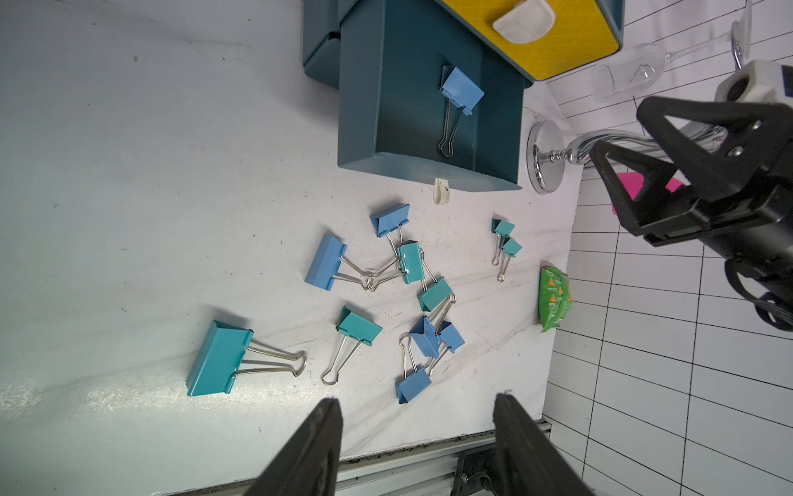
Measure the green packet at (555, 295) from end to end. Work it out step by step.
Physical size ≈ 13.8 cm
Opposite edges: (555, 267), (555, 327)
Apparent size = 327 − 267 = 60 px
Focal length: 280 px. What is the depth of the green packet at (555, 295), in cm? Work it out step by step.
Distance from the camera = focal length × physical size ÷ apparent size = 280 × 13.8 ÷ 60 = 64.4 cm
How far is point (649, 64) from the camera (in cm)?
44.0
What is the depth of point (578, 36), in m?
0.216
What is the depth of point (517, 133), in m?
0.299
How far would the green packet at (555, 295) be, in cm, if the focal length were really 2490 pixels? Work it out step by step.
Distance from the camera = focal length × physical size ÷ apparent size = 2490 × 13.8 ÷ 60 = 572.7 cm
